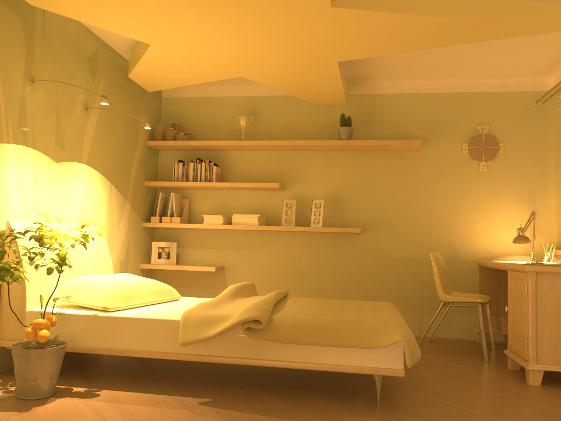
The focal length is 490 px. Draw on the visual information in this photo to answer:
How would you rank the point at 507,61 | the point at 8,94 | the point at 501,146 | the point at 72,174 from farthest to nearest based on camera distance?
the point at 501,146, the point at 507,61, the point at 72,174, the point at 8,94

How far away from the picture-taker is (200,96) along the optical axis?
16.5 feet

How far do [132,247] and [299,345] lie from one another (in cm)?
251

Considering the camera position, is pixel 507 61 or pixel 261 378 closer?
pixel 261 378

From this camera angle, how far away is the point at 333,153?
15.6ft

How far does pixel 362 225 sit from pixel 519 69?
193cm

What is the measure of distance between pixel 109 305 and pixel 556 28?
3114 millimetres

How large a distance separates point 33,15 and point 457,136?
361cm

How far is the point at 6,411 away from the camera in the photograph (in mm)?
2226

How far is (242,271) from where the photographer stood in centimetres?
481

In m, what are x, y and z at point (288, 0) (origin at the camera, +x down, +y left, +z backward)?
(-1.16, -0.04, -2.70)

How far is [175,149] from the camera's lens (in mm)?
4964

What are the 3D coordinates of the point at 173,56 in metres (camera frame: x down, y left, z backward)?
(-1.13, 0.78, -3.56)

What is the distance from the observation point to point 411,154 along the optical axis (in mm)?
4629

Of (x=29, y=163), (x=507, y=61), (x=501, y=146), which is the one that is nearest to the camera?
(x=29, y=163)

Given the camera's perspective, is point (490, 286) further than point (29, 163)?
Yes

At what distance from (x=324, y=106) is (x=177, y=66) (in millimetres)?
1612

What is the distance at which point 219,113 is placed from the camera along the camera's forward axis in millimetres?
4969

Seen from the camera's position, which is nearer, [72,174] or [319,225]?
[72,174]

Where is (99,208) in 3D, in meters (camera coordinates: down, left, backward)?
(-0.02, 1.46, -3.92)

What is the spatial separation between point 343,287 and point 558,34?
8.86 feet

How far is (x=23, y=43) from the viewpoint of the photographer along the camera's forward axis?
118 inches

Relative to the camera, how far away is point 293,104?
485 cm
